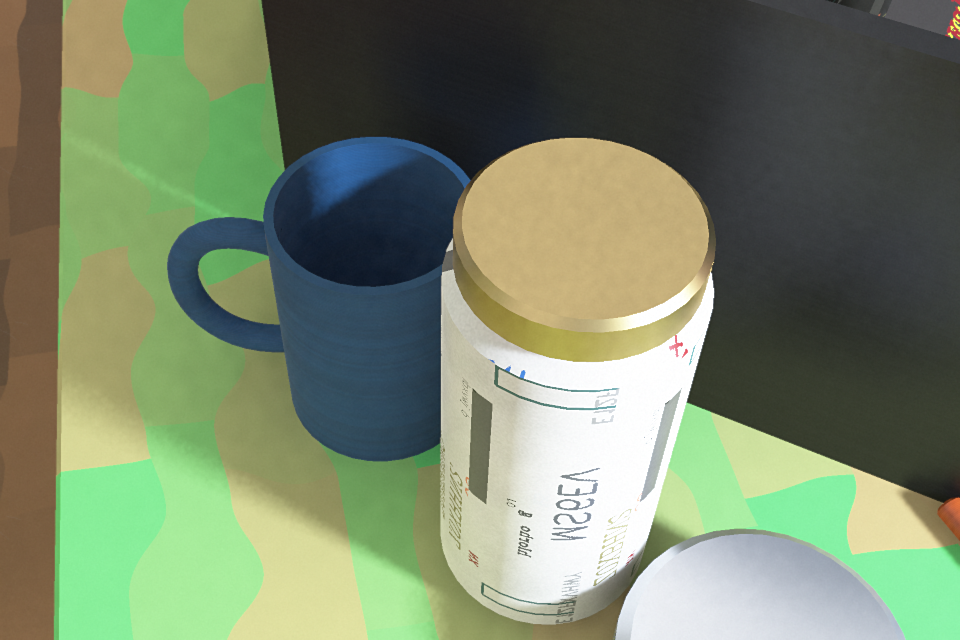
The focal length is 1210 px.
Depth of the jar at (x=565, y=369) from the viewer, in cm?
27.5cm
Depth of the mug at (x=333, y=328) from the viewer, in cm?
36.0cm
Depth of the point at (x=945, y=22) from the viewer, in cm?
38.1cm
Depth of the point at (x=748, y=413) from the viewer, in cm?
42.3cm
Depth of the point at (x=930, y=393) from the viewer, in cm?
37.6cm
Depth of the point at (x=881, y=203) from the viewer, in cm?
33.2cm
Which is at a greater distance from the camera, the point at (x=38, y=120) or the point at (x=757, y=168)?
the point at (x=38, y=120)
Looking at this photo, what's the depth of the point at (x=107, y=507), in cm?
40.2cm
